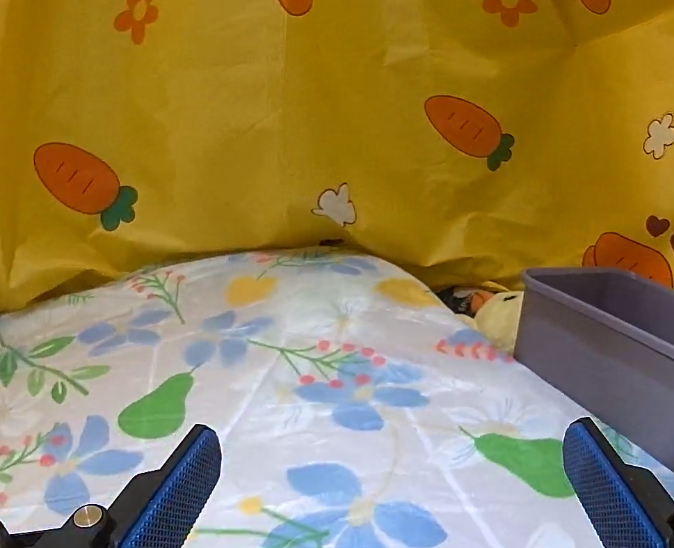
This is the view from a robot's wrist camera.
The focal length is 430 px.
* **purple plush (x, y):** not found
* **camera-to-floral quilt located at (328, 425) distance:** 29.4 cm
